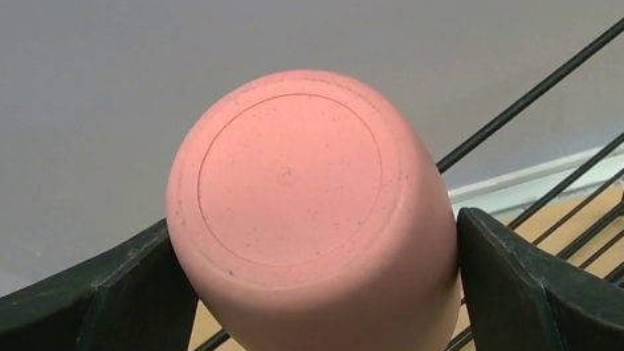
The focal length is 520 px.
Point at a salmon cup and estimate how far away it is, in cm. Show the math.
Position in the image: (290, 179)
Opposite edges: (210, 312), (433, 163)
Apparent size = √((433 - 210)² + (312 - 163)²) = 268 px
True size ≈ 5.4 cm
Distance = focal length × true size / apparent size = 520 × 5.4 / 268 = 10.5 cm
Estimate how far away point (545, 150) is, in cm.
46.0
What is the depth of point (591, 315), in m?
0.072
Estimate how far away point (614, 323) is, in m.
0.066
